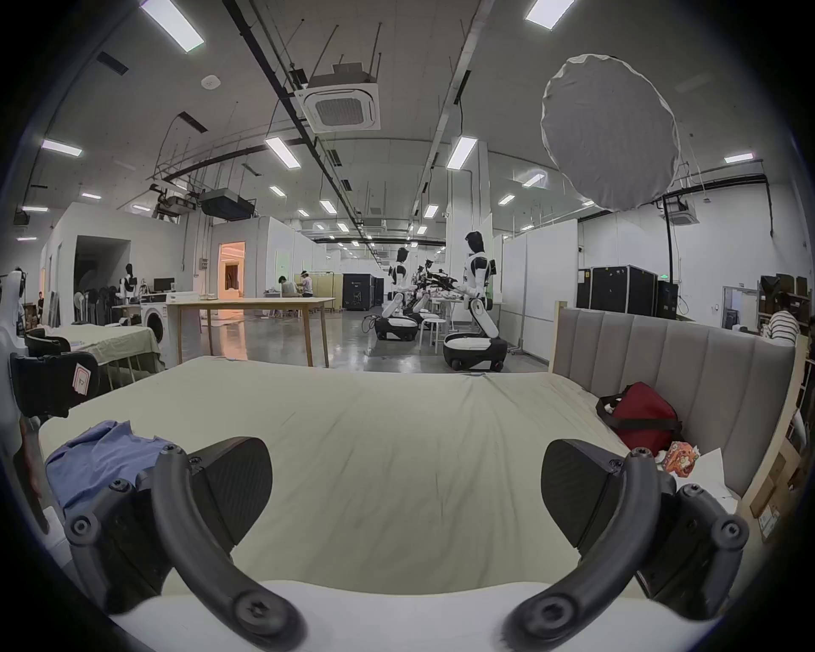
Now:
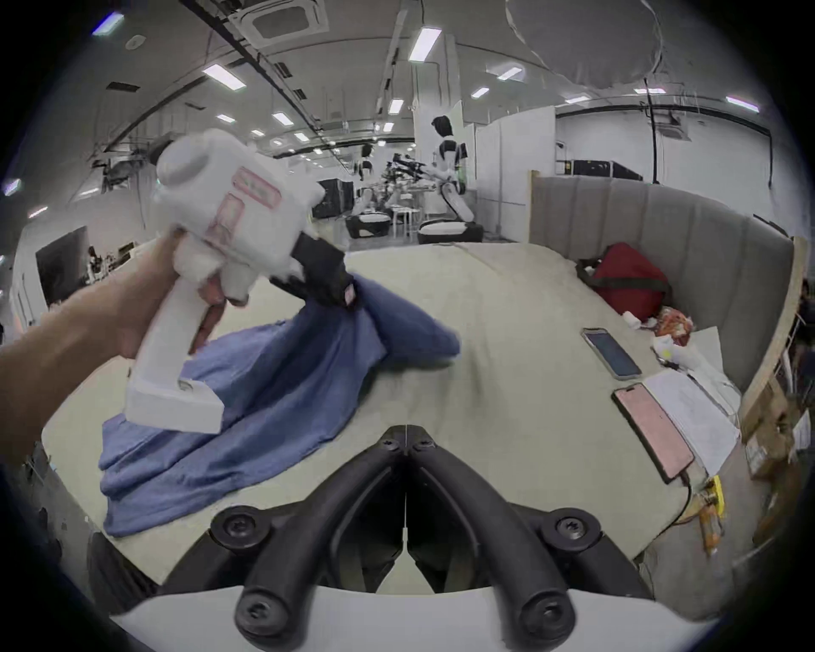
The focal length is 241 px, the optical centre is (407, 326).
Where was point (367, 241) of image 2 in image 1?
[393, 345]
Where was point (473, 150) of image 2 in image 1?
[500, 262]
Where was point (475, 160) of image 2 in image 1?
[501, 273]
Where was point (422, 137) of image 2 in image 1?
[453, 247]
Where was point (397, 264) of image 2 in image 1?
[431, 397]
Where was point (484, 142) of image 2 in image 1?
[511, 255]
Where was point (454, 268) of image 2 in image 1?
[484, 407]
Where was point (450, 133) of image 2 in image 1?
[481, 249]
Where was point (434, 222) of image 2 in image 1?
[460, 336]
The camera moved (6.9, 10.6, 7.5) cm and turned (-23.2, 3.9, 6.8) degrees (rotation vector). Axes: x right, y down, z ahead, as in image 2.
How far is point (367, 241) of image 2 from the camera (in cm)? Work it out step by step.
Same point in image 1: (393, 345)
Lens distortion: small
Without the rotation = (393, 345) rotated by (23.2, -3.9, -6.8) degrees = (372, 247)
Parallax in y = 247 − 241 = 6 px, too small to triangulate
Depth by eye ≈ 354.0 cm
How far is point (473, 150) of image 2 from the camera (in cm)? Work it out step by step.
Same point in image 1: (500, 262)
Lens distortion: too large to triangulate
Depth by eye ≈ 320.0 cm
